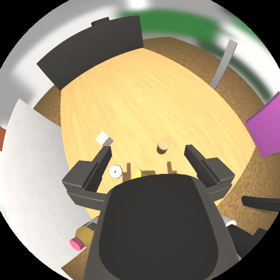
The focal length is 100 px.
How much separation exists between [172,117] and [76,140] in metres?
0.34

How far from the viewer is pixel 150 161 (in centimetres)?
25.8

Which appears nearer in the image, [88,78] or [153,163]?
[153,163]

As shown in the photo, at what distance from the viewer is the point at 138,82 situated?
0.36 metres

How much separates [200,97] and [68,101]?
0.63 metres

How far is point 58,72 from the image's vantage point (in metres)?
0.36

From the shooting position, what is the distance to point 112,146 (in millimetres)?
285

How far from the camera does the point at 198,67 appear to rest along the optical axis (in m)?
1.69

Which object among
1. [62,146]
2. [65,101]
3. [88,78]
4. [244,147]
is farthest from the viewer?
[62,146]

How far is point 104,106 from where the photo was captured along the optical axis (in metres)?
0.34

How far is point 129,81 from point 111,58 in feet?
1.25

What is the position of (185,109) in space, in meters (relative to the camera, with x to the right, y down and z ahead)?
(0.154, -0.103, 0.297)

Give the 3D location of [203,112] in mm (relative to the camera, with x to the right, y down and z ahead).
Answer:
(225, -99, 287)

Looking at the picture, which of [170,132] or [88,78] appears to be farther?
[88,78]

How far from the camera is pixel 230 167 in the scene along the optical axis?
213 mm

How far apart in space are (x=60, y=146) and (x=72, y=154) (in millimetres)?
534

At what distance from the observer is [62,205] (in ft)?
1.10

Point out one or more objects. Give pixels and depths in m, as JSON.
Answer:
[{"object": "cylinder", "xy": [163, 146], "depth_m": 0.212}, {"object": "block", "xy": [104, 139], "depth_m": 0.254}, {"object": "bottle", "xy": [86, 232], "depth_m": 0.120}, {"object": "gear", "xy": [118, 170], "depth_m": 0.250}]
